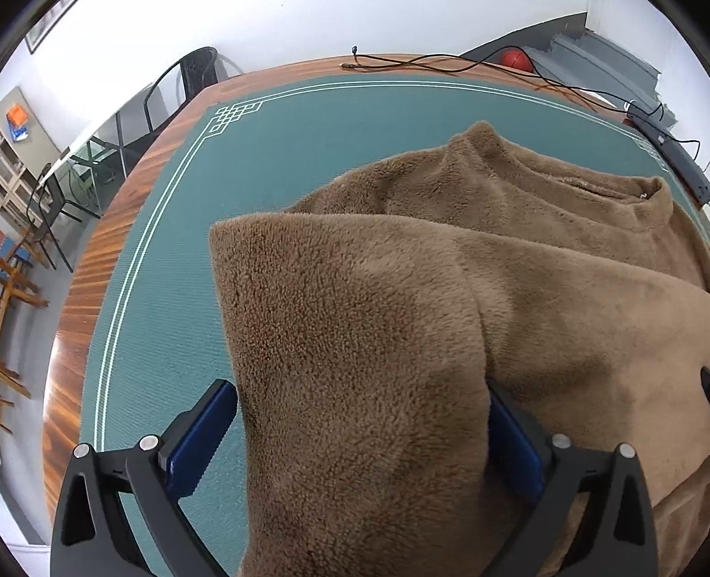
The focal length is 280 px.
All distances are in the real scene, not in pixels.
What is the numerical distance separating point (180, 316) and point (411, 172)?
6.61 inches

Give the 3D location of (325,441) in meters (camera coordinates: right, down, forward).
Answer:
(-0.009, 0.048, 0.080)

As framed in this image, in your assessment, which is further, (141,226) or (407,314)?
(141,226)

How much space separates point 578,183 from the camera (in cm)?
15.2

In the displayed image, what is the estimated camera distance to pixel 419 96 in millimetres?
254

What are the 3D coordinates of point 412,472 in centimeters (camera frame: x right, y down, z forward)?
(1.8, 5.6, 7.2)

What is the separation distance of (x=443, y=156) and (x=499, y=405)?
0.457ft

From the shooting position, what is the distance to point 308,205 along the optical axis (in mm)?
154

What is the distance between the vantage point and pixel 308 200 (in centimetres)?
15.6

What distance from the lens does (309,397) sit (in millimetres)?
88

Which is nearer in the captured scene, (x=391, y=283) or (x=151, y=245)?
(x=391, y=283)

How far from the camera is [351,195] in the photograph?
151 millimetres

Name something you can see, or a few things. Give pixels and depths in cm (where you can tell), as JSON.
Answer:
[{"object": "green mat", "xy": [313, 139], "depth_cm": 22.5}, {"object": "black cable", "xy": [450, 61]}, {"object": "wooden table", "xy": [107, 244]}, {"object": "brown fleece sweater", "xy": [542, 208], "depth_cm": 13.9}]

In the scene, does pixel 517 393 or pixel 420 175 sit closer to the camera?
pixel 517 393

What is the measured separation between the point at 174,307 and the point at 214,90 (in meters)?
0.434

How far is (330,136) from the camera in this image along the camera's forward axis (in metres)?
0.224

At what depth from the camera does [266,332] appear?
9.8 centimetres

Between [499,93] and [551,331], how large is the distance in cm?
32.6
